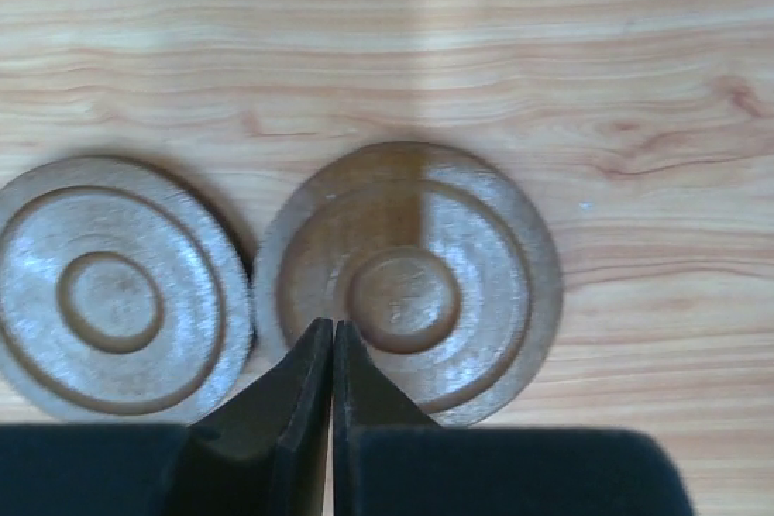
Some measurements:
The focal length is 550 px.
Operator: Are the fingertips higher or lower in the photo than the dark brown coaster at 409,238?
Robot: lower
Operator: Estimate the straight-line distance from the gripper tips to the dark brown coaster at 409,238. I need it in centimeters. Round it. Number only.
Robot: 5
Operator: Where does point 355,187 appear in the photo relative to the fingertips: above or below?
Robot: above
